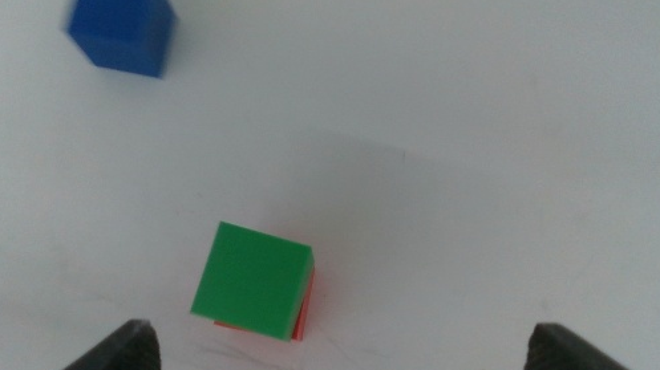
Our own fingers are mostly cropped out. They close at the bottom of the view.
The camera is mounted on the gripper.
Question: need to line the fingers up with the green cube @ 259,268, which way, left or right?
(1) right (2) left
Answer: (2)

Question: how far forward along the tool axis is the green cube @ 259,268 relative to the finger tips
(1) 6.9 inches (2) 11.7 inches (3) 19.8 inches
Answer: (1)

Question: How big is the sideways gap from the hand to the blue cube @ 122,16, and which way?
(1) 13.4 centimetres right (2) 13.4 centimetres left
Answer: (2)

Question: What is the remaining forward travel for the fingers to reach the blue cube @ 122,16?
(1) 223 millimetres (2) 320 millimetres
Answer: (2)

